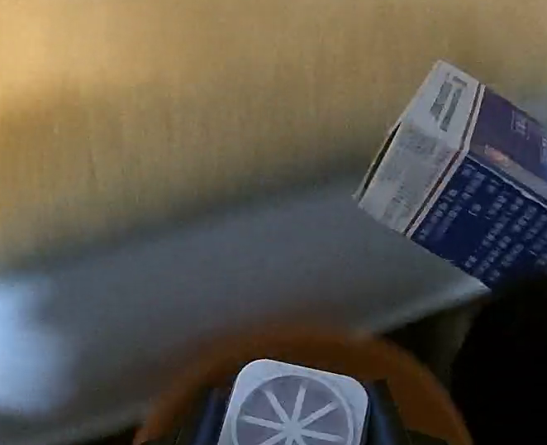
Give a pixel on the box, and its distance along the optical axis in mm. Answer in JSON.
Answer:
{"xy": [507, 187], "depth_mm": 99}

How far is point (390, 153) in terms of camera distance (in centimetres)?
10.5

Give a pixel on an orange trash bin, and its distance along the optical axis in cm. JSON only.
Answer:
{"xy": [425, 402], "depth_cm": 33.1}

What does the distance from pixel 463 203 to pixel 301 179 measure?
86 millimetres

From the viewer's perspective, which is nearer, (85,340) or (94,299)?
(94,299)

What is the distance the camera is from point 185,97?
0.466 ft

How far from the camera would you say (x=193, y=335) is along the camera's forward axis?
32.8 cm

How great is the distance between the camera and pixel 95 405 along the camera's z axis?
386 millimetres

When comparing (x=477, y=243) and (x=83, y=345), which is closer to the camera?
(x=477, y=243)

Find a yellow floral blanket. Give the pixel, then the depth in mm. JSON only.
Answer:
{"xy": [127, 55], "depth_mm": 132}

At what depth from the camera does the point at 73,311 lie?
0.23 metres

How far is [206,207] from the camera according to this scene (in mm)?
174

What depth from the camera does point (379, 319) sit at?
0.51 meters

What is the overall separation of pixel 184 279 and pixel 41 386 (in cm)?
14.7

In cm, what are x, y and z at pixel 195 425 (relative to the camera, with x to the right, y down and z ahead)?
(-1.5, 3.9, 9.2)

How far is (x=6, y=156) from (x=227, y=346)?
0.23 meters

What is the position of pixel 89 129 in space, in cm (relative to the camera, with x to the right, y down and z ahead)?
(-5.1, -2.7, 13.4)

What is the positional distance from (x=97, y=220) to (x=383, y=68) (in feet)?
0.34

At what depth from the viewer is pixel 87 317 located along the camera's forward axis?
0.24 metres

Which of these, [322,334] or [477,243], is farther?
[322,334]
